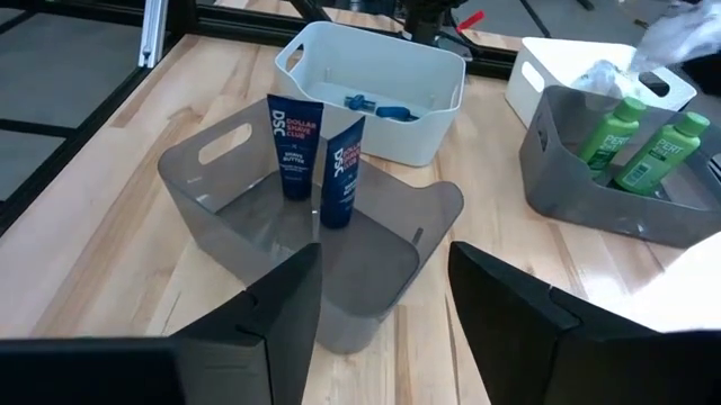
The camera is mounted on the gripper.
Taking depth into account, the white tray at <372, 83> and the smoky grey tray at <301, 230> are 0.246 m apart.
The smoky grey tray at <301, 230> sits 0.330 m from the camera.
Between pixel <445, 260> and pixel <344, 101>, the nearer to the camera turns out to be pixel <445, 260>.
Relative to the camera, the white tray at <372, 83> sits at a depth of 0.482 m.
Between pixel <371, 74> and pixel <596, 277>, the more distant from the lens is pixel <371, 74>.
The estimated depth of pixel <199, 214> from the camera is 0.244 m.
